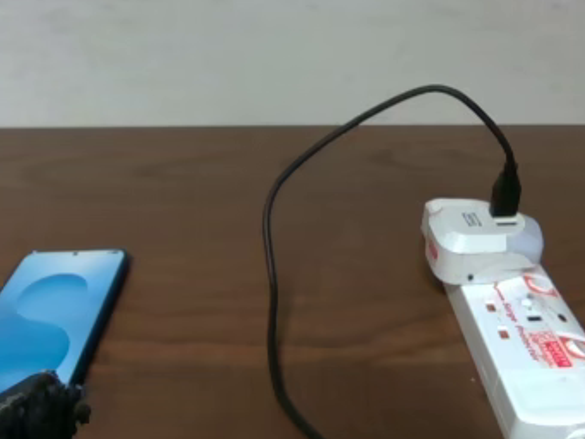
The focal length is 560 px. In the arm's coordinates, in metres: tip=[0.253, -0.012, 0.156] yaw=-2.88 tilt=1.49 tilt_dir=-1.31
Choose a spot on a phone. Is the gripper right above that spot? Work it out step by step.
Phone: at (36, 331)
Spot straight below the gripper: below the image
Offset right in the image ~ -0.171 m
Offset up in the image ~ 0.185 m
Image right, in the arm's axes = (cos(yaw), sin(yaw)) = (cos(-2.88), sin(-2.88)) = (-0.966, -0.259)
Image up, in the arm's axes = (-sin(yaw), cos(yaw)) = (0.259, -0.966)
Move = offset right * image right + offset up * image up = -0.171 * (-0.966, -0.259) + 0.185 * (0.259, -0.966) = (0.213, -0.134) m
New position = tip + move = (0.253, -0.012) + (0.213, -0.134) = (0.466, -0.146) m
Length of the move = sqrt(0.213**2 + (-0.134)**2) = 0.252 m
Lined up (within 0.02 m)? 0.252 >= 0.02, so no
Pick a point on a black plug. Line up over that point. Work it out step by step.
Black plug: at (506, 187)
Spot straight below the gripper: below the image
Offset right in the image ~ 0.112 m
Offset up in the image ~ 0.244 m
Image right, in the arm's axes = (cos(yaw), sin(yaw)) = (cos(-2.88), sin(-2.88)) = (-0.966, -0.259)
Image up, in the arm's axes = (-sin(yaw), cos(yaw)) = (0.259, -0.966)
Move = offset right * image right + offset up * image up = 0.112 * (-0.966, -0.259) + 0.244 * (0.259, -0.966) = (-0.045, -0.265) m
New position = tip + move = (0.253, -0.012) + (-0.045, -0.265) = (0.208, -0.277) m
Length of the move = sqrt((-0.045)**2 + (-0.265)**2) = 0.269 m
Already lined up (within 0.02 m)? 0.269 >= 0.02, so no
